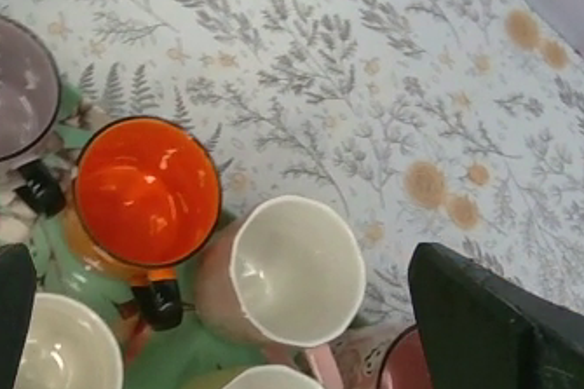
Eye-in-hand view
How far ahead of your fingertips is the pink mug at pixel (281,274), counting only the way the gripper faces (m)? 0.157
How far ahead of your fingertips is the black handle at pixel (157,297), counting only the way the gripper faces (m)? 0.115
Checking alignment with the black handle at pixel (157,297): does the arm go left or right? left
Find the left/right offset of the pink mug at pixel (281,274) relative to the tips of the gripper. Use m. Positive means left. -0.040
